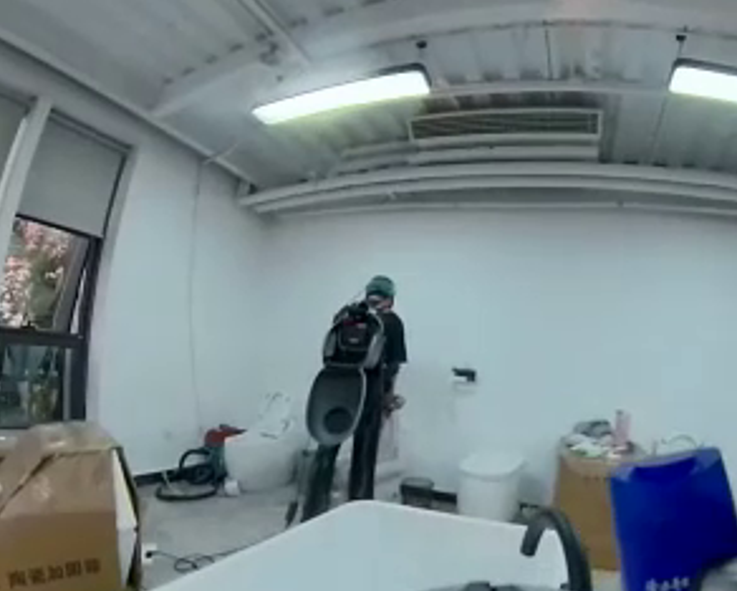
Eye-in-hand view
Guess how far the spot at pixel column 511, row 549 is from the lens.
0.86m.
Let me know the depth of the bottle at column 672, row 529.
0.10m.
Distance of the spot at pixel column 516, row 61 from camera < 1m? Reply YES or NO.
NO.
Which object lies further away from the lens, the spot at pixel column 733, row 455 or the spot at pixel column 251, row 332?
The spot at pixel column 251, row 332.
Need the closer of the spot at pixel column 516, row 460 and the spot at pixel column 364, row 281 to the camera.
The spot at pixel column 516, row 460.
Looking at this photo, what's the depth of the spot at pixel column 632, row 162?
2.56m.
